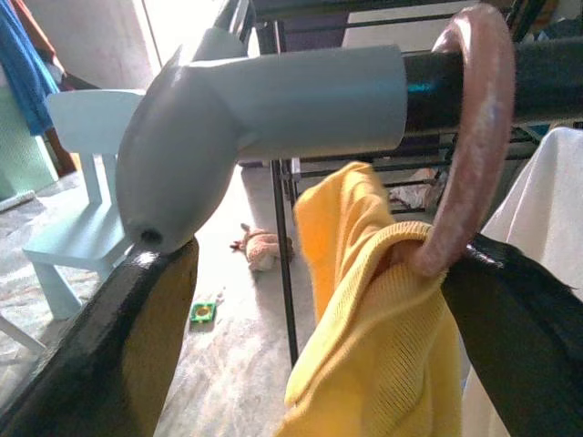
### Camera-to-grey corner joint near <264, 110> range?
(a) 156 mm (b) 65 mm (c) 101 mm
b

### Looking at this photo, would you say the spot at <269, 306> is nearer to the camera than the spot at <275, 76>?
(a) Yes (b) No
b

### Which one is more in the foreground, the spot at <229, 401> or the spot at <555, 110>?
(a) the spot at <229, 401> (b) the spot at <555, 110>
b

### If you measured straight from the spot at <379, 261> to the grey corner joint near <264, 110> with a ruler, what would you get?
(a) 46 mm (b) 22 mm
a

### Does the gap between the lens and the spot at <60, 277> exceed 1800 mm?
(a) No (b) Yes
a

